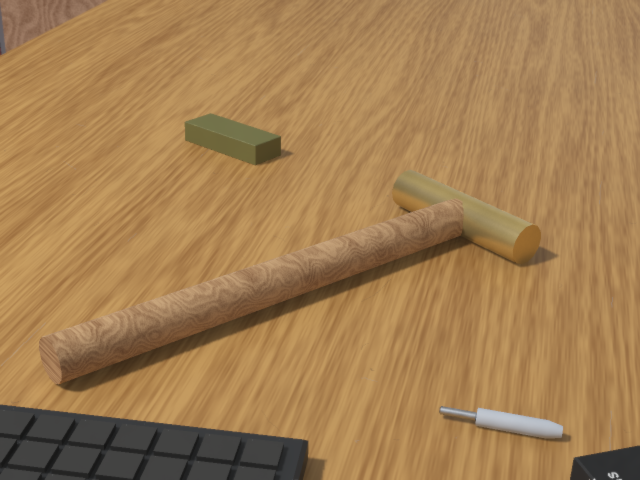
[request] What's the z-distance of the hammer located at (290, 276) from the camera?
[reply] By my estimate, the hammer located at (290, 276) is 0.565 m from the camera.
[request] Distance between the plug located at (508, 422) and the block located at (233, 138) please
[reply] The straight-line distance between the plug located at (508, 422) and the block located at (233, 138) is 0.378 m.
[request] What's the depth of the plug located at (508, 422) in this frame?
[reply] The distance between the camera and the plug located at (508, 422) comes out to 0.469 m.
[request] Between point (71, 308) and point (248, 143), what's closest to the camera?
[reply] Depth-wise, of point (71, 308) and point (248, 143), the nearer is point (71, 308).
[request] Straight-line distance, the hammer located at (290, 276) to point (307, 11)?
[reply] The segment joining the hammer located at (290, 276) and point (307, 11) has a length of 0.719 m.
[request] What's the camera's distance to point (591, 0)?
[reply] Seen from the camera, point (591, 0) lies at a depth of 1.319 m.
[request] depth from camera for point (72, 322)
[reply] In this image, the depth of point (72, 322) is roughly 0.552 m.
